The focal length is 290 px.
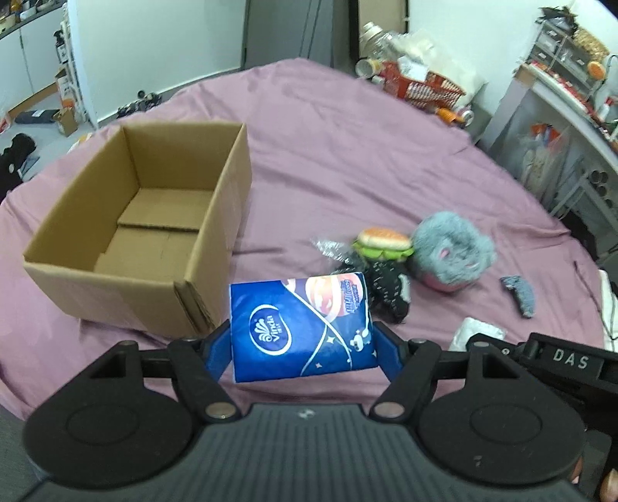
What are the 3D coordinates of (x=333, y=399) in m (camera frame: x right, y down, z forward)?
(0.022, 0.113, 0.209)

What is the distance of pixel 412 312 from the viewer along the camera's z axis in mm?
264

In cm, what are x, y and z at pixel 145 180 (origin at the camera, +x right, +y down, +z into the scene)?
(-20.1, -9.7, 31.2)

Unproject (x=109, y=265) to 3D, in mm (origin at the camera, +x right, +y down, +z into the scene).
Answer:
(-203, 8, 249)

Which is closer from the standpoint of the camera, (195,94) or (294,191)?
(294,191)

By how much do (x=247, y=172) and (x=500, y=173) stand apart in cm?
47.3

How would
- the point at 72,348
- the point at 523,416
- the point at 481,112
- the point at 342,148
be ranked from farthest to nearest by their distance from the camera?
the point at 481,112 → the point at 342,148 → the point at 72,348 → the point at 523,416

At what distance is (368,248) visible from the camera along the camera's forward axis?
0.27 meters

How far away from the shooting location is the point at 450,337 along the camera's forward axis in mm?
253

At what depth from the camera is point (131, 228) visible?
0.28 m

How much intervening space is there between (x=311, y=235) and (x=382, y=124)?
1.010 ft

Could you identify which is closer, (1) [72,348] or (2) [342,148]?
(1) [72,348]

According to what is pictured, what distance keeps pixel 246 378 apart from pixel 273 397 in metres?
0.10

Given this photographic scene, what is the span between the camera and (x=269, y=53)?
4.147 ft

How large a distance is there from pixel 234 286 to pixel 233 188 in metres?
0.13

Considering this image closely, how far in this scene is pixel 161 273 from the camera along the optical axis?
25.6 cm

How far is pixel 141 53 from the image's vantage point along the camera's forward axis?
36.30 inches

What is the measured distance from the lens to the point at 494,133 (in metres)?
0.57

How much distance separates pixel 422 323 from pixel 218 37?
1.66 meters

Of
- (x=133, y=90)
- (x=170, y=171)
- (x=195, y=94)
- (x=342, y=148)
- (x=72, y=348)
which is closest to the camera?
(x=72, y=348)

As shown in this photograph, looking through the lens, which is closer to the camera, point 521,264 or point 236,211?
point 236,211

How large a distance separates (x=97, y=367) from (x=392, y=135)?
50.9 cm

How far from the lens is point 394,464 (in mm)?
42
